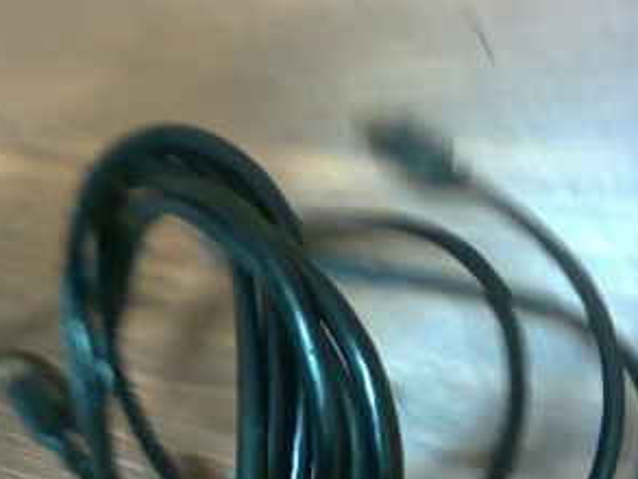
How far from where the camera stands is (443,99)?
232 millimetres

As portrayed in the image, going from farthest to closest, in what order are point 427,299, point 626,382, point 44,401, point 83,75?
point 83,75 → point 44,401 → point 427,299 → point 626,382

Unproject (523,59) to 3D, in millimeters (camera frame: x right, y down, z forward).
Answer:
(62, -55, 227)

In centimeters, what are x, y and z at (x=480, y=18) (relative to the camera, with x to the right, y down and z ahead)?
(5.0, -7.0, 23.3)

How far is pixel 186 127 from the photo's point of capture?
10.16 inches

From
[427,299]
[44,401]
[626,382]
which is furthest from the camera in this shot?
[44,401]

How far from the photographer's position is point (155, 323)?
24.8cm

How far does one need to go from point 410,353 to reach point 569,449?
52mm

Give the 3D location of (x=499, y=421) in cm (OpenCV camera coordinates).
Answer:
(5.3, 5.3, 20.9)

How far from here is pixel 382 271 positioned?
22.7cm

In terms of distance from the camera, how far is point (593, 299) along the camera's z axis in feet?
0.683

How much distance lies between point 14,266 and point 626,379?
219 mm

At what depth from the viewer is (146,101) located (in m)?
0.265

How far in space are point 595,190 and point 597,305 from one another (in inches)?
1.33

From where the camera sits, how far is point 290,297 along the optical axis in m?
0.105

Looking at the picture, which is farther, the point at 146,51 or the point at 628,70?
the point at 146,51

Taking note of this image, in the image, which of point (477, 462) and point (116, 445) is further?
point (116, 445)

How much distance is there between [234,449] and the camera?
231mm

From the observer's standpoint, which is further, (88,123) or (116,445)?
(88,123)

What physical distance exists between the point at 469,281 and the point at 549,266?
0.023m

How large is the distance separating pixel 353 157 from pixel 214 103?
2.25 inches

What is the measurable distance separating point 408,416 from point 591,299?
0.063m

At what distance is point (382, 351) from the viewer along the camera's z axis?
223 millimetres
